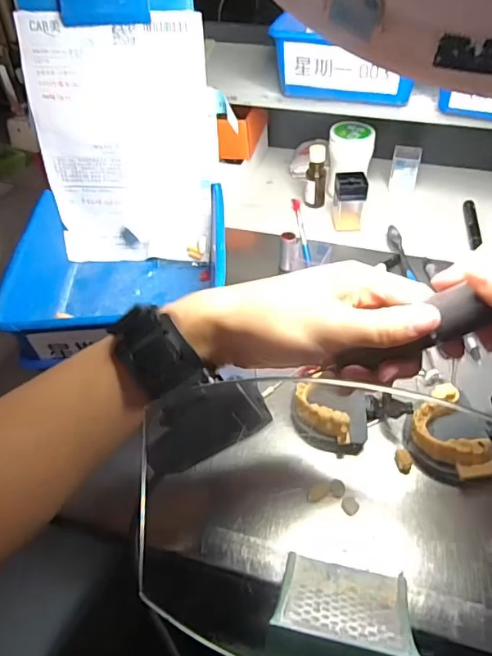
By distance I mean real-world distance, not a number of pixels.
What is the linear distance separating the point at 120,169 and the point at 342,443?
314 millimetres

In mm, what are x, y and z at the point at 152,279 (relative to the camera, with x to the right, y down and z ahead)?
(-87, -45, 454)

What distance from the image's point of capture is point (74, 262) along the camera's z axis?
47.3 cm

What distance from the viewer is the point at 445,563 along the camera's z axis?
12.58 inches

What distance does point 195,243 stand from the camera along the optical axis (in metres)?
0.464

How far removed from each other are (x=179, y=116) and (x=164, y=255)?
4.95 inches

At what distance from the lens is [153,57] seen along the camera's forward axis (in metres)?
0.409

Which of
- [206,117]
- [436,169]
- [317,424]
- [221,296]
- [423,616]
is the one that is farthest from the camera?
[436,169]

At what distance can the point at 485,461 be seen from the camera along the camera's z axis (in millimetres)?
338

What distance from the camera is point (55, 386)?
0.877ft

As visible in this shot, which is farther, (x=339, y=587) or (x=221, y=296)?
(x=339, y=587)

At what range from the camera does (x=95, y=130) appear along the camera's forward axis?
1.416ft

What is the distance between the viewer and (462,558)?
1.044ft

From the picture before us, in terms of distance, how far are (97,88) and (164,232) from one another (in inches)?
5.25

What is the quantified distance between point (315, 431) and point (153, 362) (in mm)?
163

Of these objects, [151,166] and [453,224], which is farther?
[453,224]

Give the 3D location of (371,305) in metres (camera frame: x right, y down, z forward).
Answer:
(0.072, -0.013, 0.273)

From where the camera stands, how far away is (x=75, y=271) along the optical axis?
1.543 ft

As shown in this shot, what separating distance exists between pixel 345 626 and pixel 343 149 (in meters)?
0.505

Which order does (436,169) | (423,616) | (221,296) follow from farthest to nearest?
(436,169)
(423,616)
(221,296)

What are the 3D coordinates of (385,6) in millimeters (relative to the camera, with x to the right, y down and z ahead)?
(43, -99, 145)

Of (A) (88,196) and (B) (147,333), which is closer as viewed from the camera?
(B) (147,333)

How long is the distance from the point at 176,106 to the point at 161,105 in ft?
0.042
